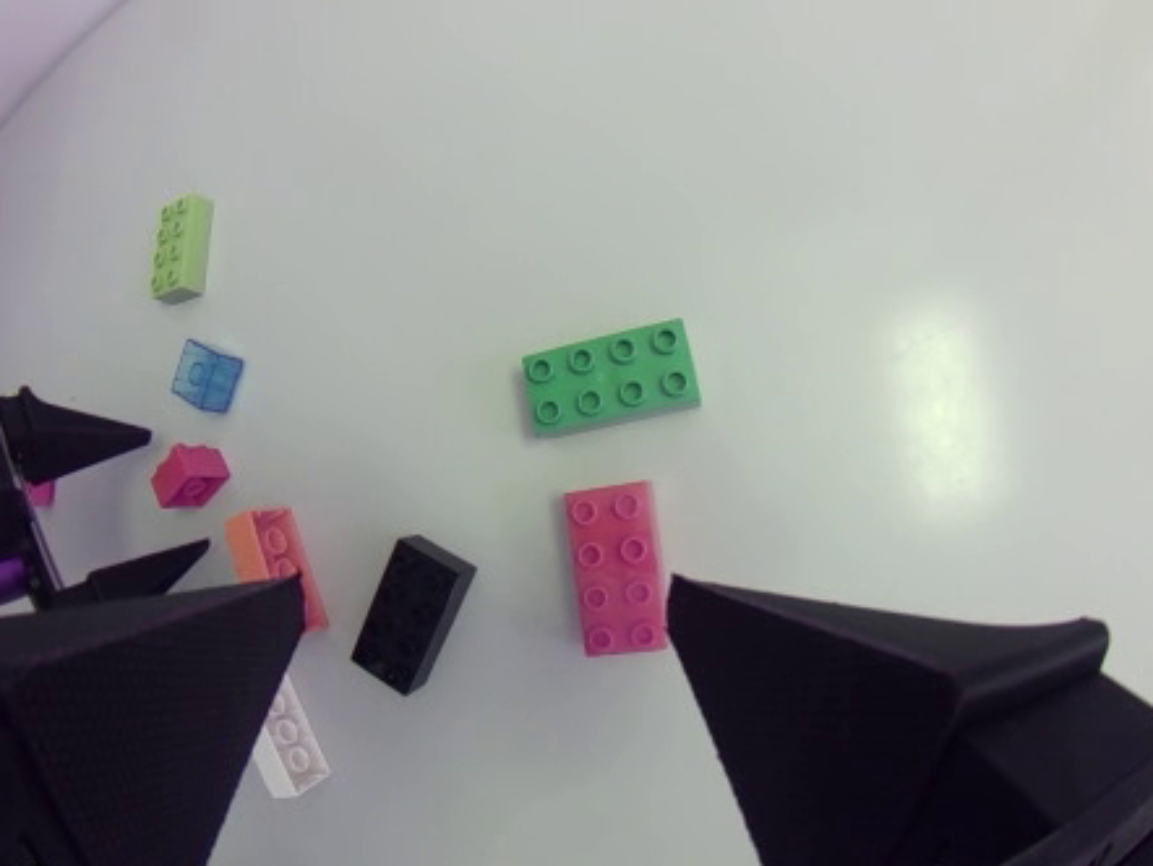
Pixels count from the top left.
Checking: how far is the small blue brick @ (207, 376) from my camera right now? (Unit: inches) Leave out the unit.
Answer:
11.3
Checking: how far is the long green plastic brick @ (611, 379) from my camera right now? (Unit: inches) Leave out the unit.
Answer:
8.4
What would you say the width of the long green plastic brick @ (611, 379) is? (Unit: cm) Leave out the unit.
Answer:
3.2
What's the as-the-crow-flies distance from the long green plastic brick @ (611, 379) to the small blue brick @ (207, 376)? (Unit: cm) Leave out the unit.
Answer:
20.7
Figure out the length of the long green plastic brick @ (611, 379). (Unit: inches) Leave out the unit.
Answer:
2.4
